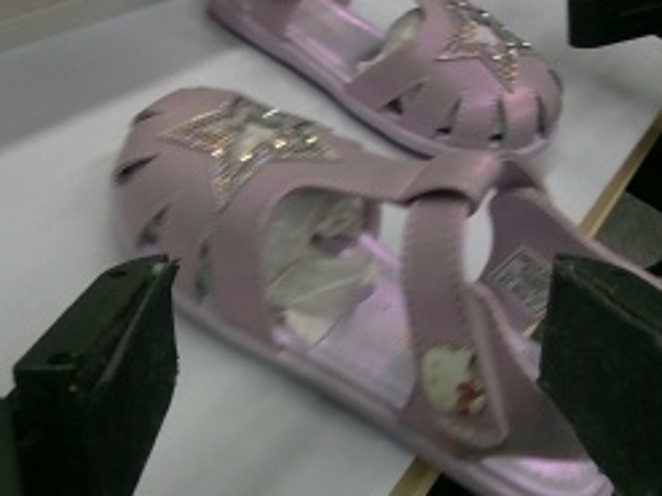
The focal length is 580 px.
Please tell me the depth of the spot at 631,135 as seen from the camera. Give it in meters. 0.319 meters.
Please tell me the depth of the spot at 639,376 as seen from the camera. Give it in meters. 0.075 meters.
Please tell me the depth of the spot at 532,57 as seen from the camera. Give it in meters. 0.243 meters.
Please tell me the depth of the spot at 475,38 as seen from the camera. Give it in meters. 0.236 meters.
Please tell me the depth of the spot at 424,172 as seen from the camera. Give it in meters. 0.135 meters.
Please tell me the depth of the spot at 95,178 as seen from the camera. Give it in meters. 0.205 meters.
